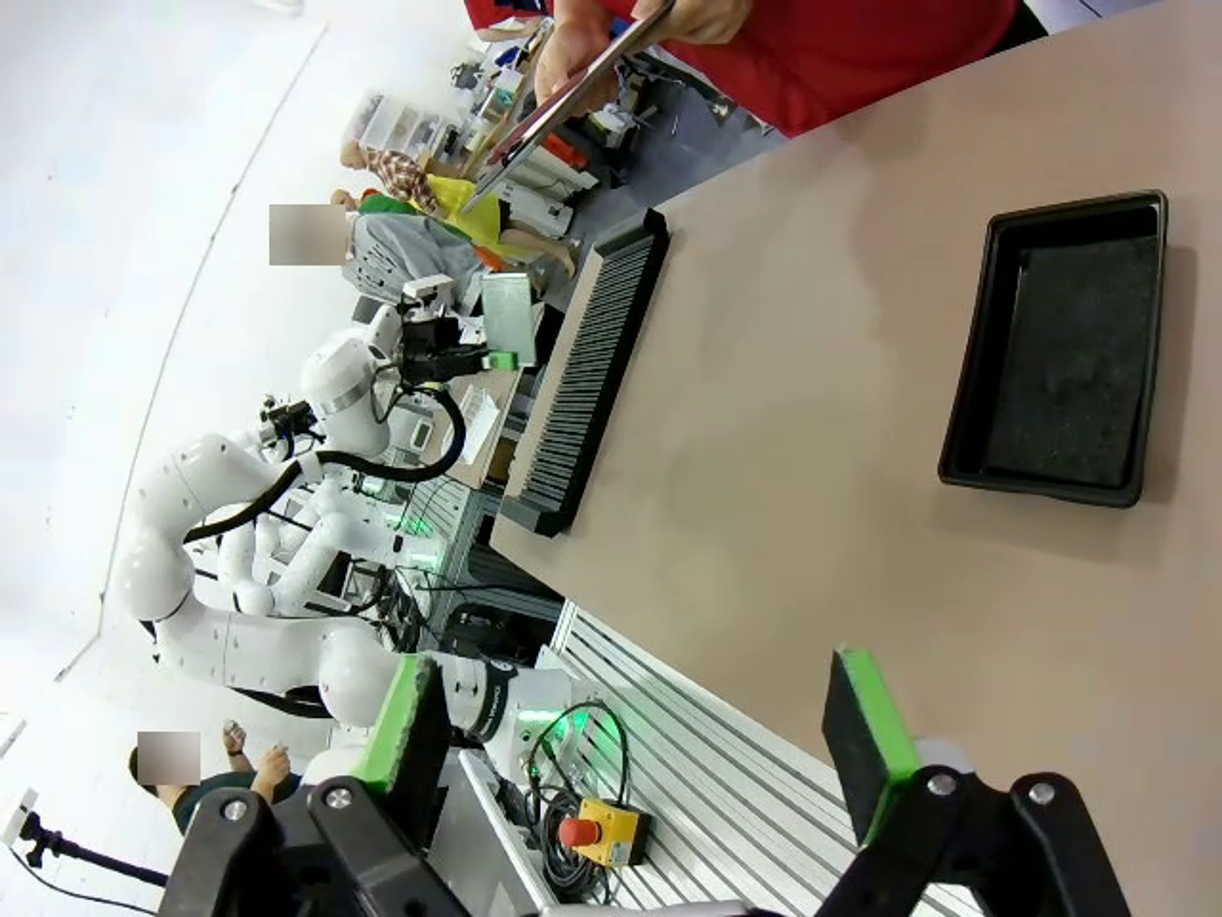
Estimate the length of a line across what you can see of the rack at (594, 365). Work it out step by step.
Physical span ≈ 47.2 cm
Edge pixels: (532, 529), (645, 212)
Span in the image = √((645 - 532)² + (529 - 212)²) = 337 px
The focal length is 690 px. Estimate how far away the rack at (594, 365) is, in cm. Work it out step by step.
Depth = focal length × physical span / span in the image = 690 × 47.2 / 337 = 96.6 cm
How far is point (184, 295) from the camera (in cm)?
410.9
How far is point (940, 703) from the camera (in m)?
0.370
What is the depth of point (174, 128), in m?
3.828
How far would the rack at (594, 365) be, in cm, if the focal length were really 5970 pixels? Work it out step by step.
Depth = focal length × physical span / span in the image = 5970 × 47.2 / 337 = 836.2 cm
